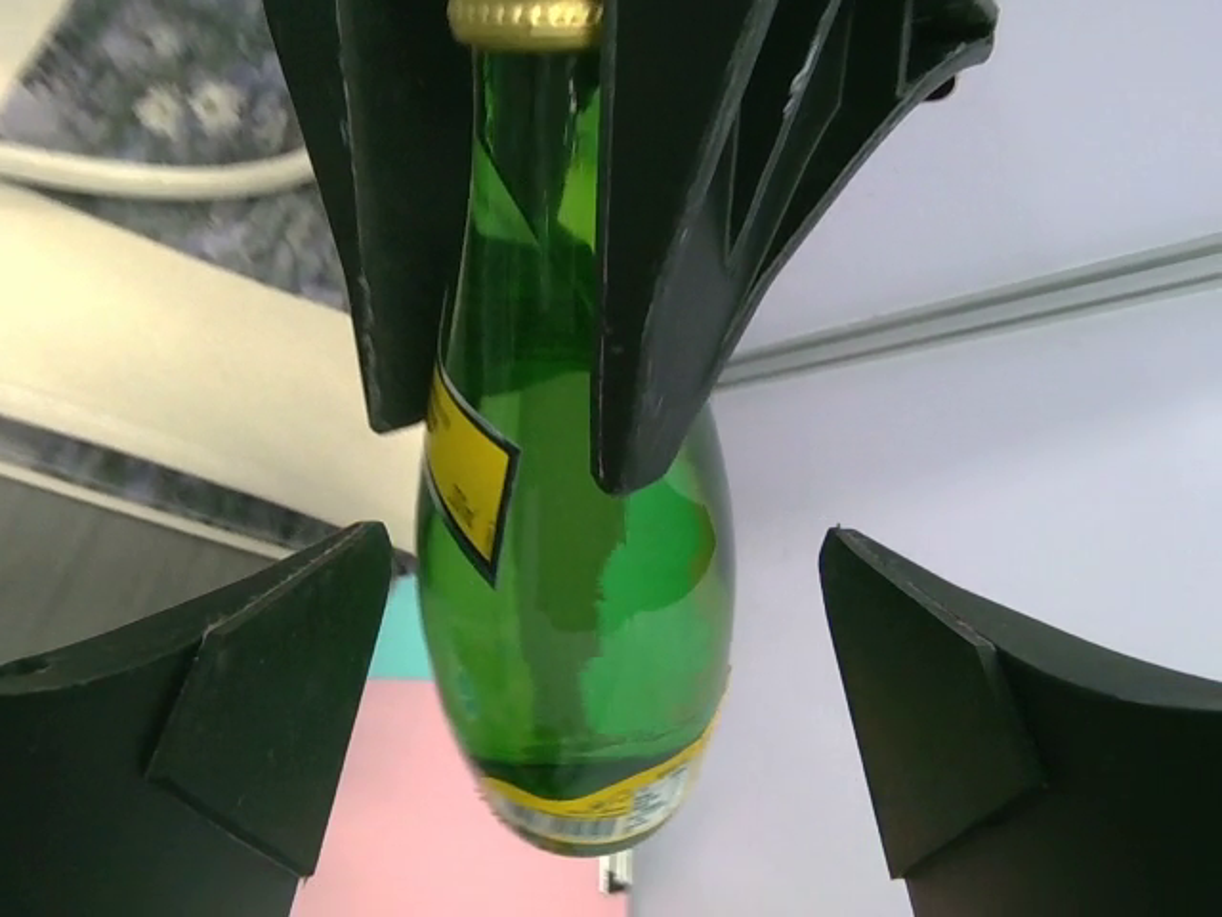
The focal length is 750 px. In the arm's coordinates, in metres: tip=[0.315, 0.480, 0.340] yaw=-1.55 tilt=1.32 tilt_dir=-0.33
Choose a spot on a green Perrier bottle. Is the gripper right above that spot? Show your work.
Green Perrier bottle: pixel (579, 602)
Where the gripper would land: (600, 547)
Gap right in the image ~ -0.016 m
Gap up in the image ~ -0.012 m
Image right, in the arm's axes = (cos(yaw), sin(yaw)) = (cos(-1.55), sin(-1.55)) = (0.021, -1.000)
Image up, in the arm's axes = (-sin(yaw), cos(yaw)) = (1.000, 0.021)
Move = gap right * image right + gap up * image up = -0.016 * (0.021, -1.000) + (-0.012) * (1.000, 0.021) = (-0.012, 0.016) m
New position = tip + move = (0.315, 0.480) + (-0.012, 0.016) = (0.303, 0.496) m
Length of the move = sqrt((-0.012)**2 + 0.016**2) = 0.02000 m
Lined up (within 0.02 m)? 0.02000 >= 0.02, so no
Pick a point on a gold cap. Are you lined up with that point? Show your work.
Gold cap: pixel (545, 29)
Where the gripper would land: (600, 547)
Gap right in the image ~ -0.064 m
Gap up in the image ~ 0.052 m
Image right, in the arm's axes = (cos(yaw), sin(yaw)) = (cos(-1.55), sin(-1.55)) = (0.021, -1.000)
Image up, in the arm's axes = (-sin(yaw), cos(yaw)) = (1.000, 0.021)
Move = gap right * image right + gap up * image up = -0.064 * (0.021, -1.000) + 0.052 * (1.000, 0.021) = (0.051, 0.065) m
New position = tip + move = (0.315, 0.480) + (0.051, 0.065) = (0.366, 0.545) m
Length of the move = sqrt(0.051**2 + 0.065**2) = 0.083 m
Lined up (within 0.02 m)? 0.083 >= 0.02, so no
